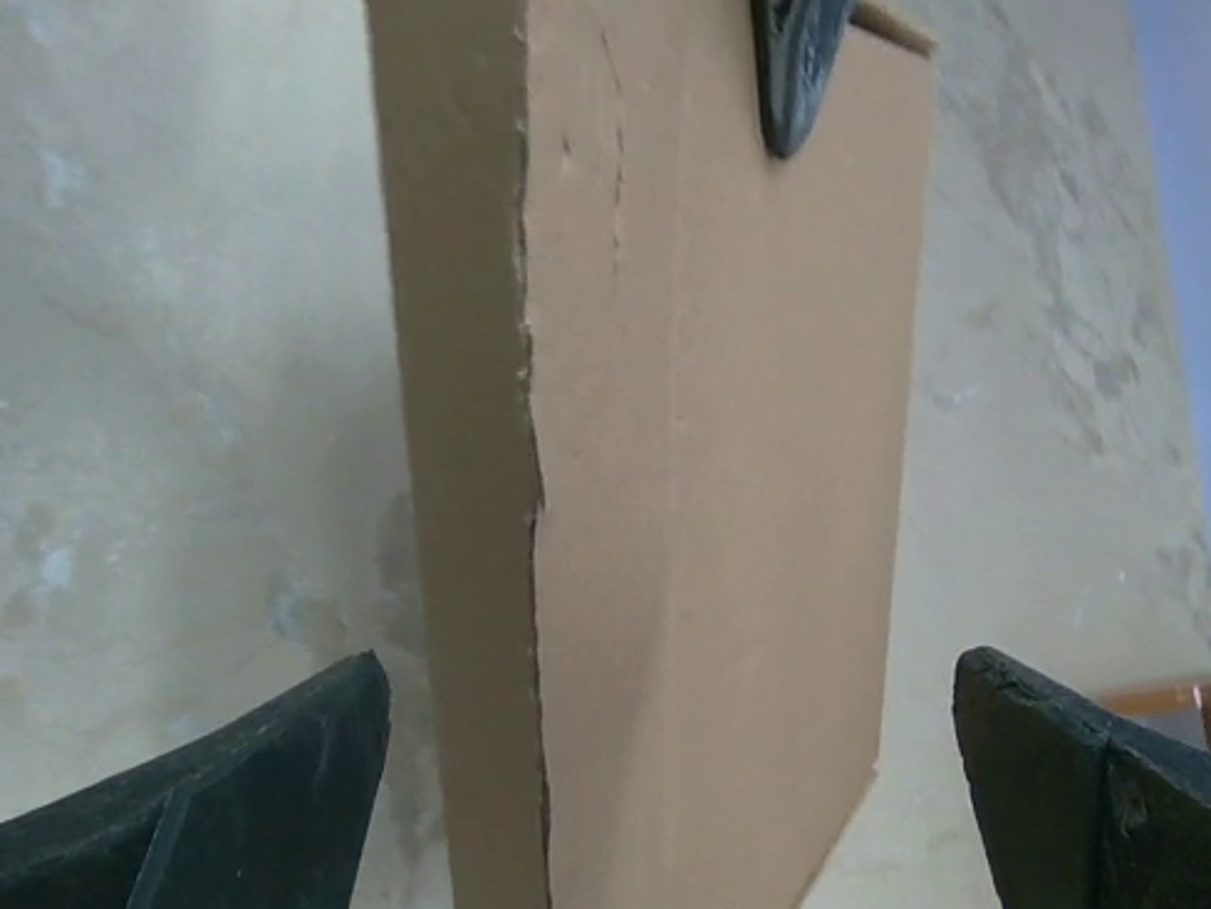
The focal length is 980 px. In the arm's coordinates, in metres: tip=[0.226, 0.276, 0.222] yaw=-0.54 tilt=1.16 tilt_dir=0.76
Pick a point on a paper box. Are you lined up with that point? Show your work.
Paper box: pixel (655, 315)
Going straight down, the gripper lands at: (609, 673)
Gap right in the picture ~ 0.000 m
Gap up in the picture ~ 0.058 m
Picture right, in the arm's axes = (cos(yaw), sin(yaw)) = (cos(-0.54), sin(-0.54)) = (0.858, -0.514)
Picture up, in the arm's axes = (-sin(yaw), cos(yaw)) = (0.514, 0.858)
Move = gap right * picture right + gap up * picture up = 0.000 * (0.858, -0.514) + 0.058 * (0.514, 0.858) = (0.030, 0.050) m
Target = tip + move = (0.226, 0.276) + (0.030, 0.050) = (0.256, 0.326) m
Length of the move = sqrt(0.030**2 + 0.050**2) = 0.058 m
Lined up (within 0.02 m)? 0.058 >= 0.02, so no
